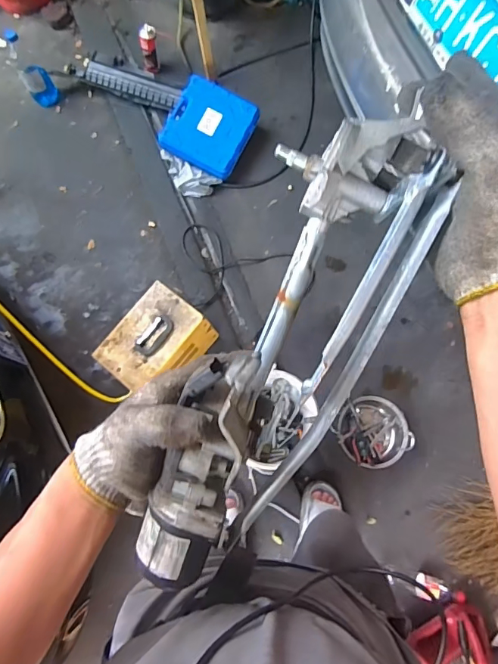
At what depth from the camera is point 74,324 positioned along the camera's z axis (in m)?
1.59

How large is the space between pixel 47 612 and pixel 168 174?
158.5 centimetres

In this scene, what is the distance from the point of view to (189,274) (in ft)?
5.30

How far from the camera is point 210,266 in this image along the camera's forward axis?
162.3 centimetres

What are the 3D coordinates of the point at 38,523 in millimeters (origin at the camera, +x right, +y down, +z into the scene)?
(-163, 148, 340)

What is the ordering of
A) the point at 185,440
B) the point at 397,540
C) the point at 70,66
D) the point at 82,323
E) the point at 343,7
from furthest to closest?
the point at 70,66 > the point at 82,323 > the point at 397,540 > the point at 343,7 > the point at 185,440

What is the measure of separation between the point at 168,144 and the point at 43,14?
915 mm

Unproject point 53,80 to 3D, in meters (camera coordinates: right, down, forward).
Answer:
(-0.802, -1.032, 1.805)

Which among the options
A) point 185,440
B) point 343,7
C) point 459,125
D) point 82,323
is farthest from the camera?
point 82,323

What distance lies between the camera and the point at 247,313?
1586 mm

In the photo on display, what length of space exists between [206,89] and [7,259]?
38.19 inches

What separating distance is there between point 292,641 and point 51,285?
60.67 inches

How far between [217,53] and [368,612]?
6.593 ft

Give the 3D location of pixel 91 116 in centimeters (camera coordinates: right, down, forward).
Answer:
(-64.0, -88.0, 179.3)

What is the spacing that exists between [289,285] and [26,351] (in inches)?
45.40

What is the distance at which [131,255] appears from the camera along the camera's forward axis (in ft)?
5.41

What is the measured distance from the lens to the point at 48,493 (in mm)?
349

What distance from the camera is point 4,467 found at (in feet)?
3.13

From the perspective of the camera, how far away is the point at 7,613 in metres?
0.32

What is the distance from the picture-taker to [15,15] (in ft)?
6.33

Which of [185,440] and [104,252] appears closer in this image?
[185,440]

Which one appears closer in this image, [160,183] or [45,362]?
[45,362]

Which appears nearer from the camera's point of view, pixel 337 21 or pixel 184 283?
pixel 337 21
